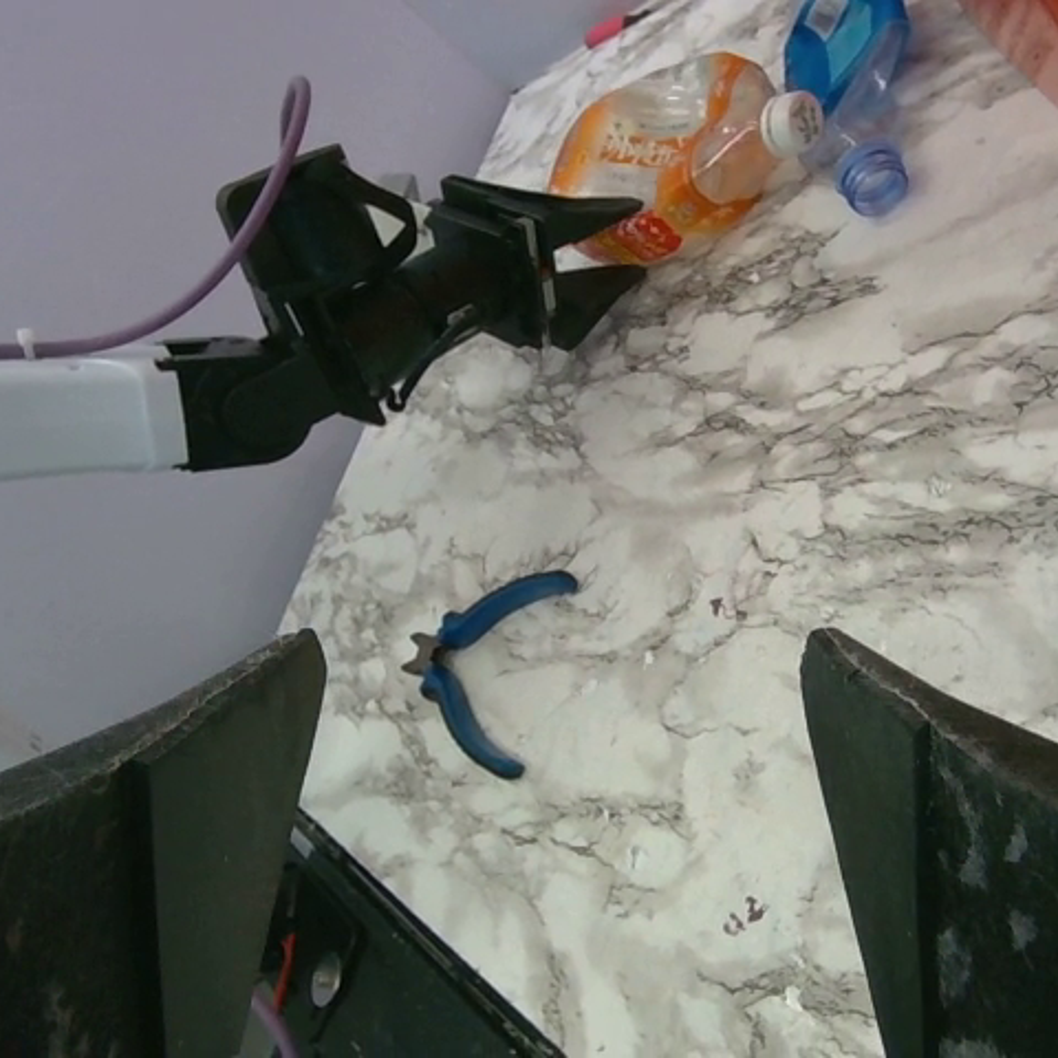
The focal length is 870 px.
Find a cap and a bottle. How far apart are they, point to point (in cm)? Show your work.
Cap: pixel (790, 122), depth: about 44.9 cm
Bottle: pixel (691, 142), depth: about 48.6 cm
Gap in the image plane: about 4.8 cm
Depth gap = 48.6 - 44.9 = 3.7 cm
Straight-line distance = sqrt(gap in the image plane^2 + depth gap^2) = sqrt(4.8^2 + 3.7^2) = 6.1 cm
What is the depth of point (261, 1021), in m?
0.54
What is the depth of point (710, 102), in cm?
50.5
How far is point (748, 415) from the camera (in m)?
0.45
